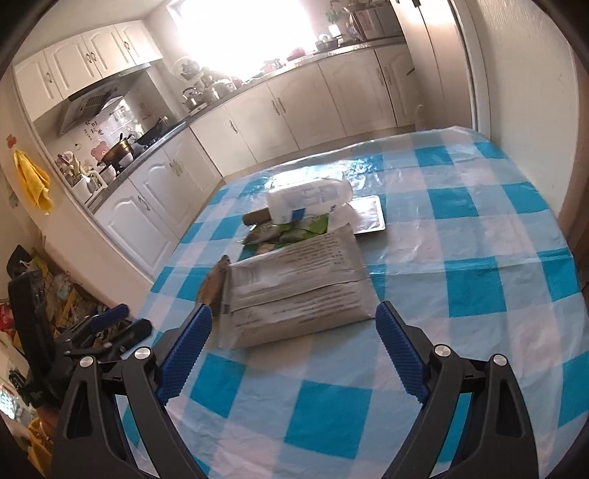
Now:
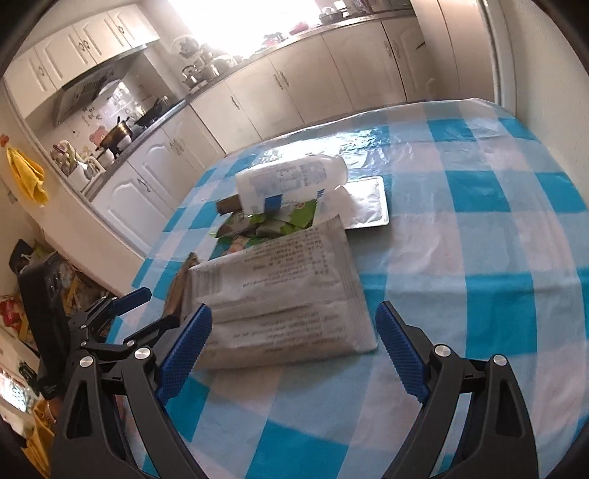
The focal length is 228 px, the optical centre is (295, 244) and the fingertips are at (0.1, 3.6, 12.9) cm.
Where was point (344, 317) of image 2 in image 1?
[358, 293]
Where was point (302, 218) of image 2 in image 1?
[318, 227]
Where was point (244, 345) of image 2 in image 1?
[282, 319]
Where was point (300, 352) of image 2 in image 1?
[326, 321]
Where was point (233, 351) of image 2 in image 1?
[274, 325]
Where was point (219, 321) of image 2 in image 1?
[259, 303]
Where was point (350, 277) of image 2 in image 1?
[360, 266]
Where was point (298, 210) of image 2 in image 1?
[315, 222]
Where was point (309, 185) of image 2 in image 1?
[325, 201]
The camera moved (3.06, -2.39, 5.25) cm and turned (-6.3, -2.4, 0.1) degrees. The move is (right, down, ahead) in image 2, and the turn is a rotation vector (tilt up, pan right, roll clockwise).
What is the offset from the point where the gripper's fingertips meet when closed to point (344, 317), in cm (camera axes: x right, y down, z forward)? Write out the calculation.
In image 1: (358, 293)
Lens distortion: small
Corrected for the turn = (358, 293) rotated by (6.3, 2.4, -0.1) degrees = (367, 268)
Disparity in y = 268 − 317 = -49 px
Pixels from centre = 268 − 244 = 24 px
Depth = (focal length × move down − pixels from centre × move ahead) / disparity = (228 × (-2.39) − 24 × 5.25) / (-49) = (-544.92 − 126) / (-49) = -670.92 / (-49) = 13.7 cm
Right of the camera ≈ 3.1 cm
Down from the camera ≈ 4.7 cm
From the fingertips = (right, down, depth) − fingertips = (3.1, 4.7, 13.7) − (0.1, 3.6, 12.9) = (3.0, 1.1, 0.8) cm
Between the fingers? maybe
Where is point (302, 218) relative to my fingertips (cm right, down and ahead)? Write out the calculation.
In image 1: (318, 227)
Lens distortion: small
Corrected for the turn = (318, 227) rotated by (6.3, 2.4, -0.1) degrees = (328, 201)
Disparity in x = 328 − 302 = 26 px
Pixels from centre = 328 − 295 = 33 px
Depth = (focal length × move right − pixels from centre × move ahead) / disparity = (228 × 3.06 − 33 × 5.25) / 26 = (697.68 − 173.25) / 26 = 524.43 / 26 = 20.2 cm
Right of the camera = (x − centre x) × depth / focal length = (302 − 295) × 20.2 / 228 = 0.6 cm
Down from the camera = (y − centre y) × depth / focal length = (218 − 244) × 20.2 / 228 = -2.3 cm
From the fingertips = (right, down, depth) − fingertips = (0.6, -2.3, 20.2) − (0.1, 3.6, 12.9) = (0.5, -5.9, 7.3) cm
Between the fingers? no
